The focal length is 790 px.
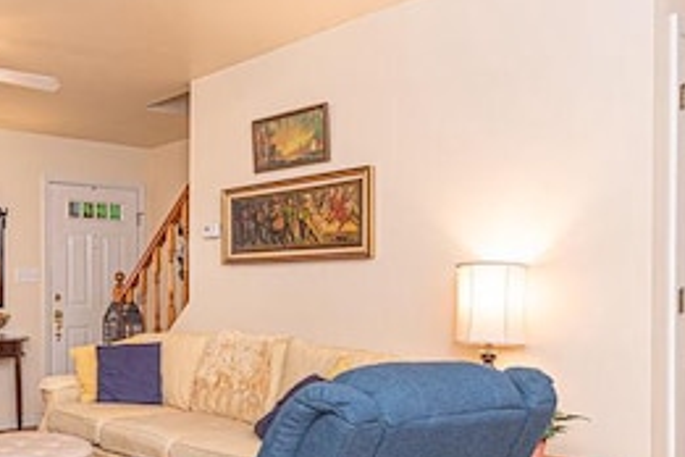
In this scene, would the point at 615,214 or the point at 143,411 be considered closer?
the point at 615,214

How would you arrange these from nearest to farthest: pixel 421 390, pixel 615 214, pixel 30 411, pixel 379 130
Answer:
pixel 421 390 < pixel 615 214 < pixel 379 130 < pixel 30 411

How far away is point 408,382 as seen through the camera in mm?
1875

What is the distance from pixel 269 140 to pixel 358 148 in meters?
0.64

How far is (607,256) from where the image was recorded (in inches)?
131

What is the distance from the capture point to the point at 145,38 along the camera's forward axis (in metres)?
4.18

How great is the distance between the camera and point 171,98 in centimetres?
553

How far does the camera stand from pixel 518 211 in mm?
3587

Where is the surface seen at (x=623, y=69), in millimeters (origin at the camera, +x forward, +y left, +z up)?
(3321, -977, 565)

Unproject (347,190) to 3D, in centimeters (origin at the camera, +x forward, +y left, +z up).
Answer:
(418, 0, 18)

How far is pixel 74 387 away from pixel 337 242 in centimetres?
172

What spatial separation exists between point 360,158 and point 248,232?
0.88m

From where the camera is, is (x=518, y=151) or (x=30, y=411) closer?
(x=518, y=151)

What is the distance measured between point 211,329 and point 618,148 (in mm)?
2517

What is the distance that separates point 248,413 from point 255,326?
707mm

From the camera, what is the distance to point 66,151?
259 inches

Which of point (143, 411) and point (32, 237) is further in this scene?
point (32, 237)

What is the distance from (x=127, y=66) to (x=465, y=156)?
2.12 m

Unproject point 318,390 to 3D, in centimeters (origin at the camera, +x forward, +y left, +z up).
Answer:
(177, 6, -36)

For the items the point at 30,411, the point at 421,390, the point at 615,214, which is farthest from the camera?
the point at 30,411

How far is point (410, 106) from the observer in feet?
13.1

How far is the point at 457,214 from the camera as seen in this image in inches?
149

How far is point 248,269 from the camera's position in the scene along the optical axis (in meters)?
4.69
